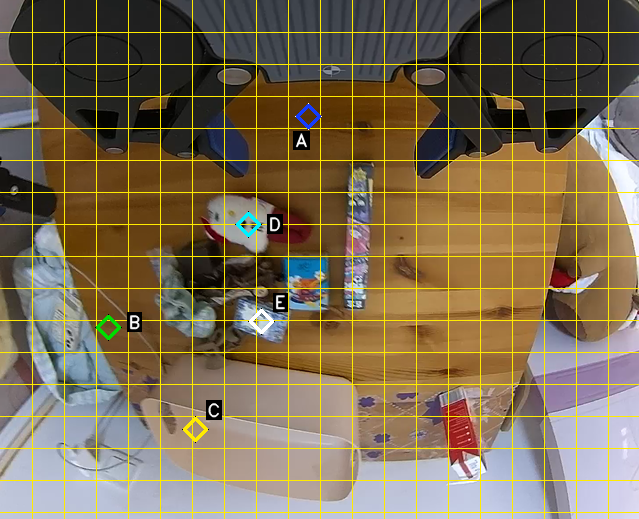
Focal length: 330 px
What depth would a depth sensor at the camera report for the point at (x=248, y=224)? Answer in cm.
35.4 centimetres
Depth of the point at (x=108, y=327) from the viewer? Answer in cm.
48.5 centimetres
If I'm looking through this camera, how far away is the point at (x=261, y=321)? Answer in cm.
39.9 centimetres
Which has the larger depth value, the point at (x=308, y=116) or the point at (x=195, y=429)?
The point at (x=195, y=429)
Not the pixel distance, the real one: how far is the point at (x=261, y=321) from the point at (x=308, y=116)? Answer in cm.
24.9 centimetres
